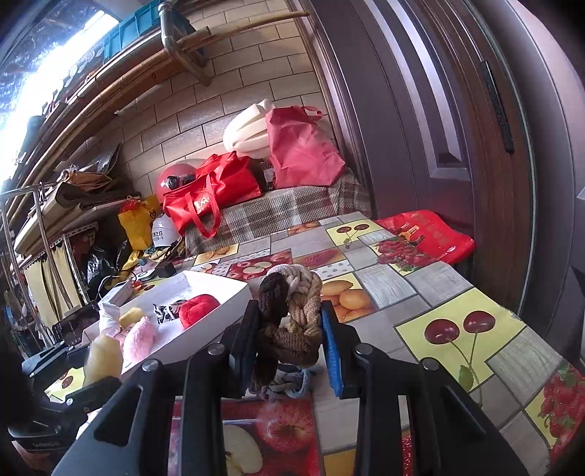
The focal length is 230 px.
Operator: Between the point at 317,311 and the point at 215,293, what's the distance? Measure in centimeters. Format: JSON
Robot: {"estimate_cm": 35.6}
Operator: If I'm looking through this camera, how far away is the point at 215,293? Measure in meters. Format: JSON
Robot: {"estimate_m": 0.424}
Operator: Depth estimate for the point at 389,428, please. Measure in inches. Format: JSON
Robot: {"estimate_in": 1.6}
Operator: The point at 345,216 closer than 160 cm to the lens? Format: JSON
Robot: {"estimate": true}
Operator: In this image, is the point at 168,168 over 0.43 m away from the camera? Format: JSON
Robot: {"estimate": true}
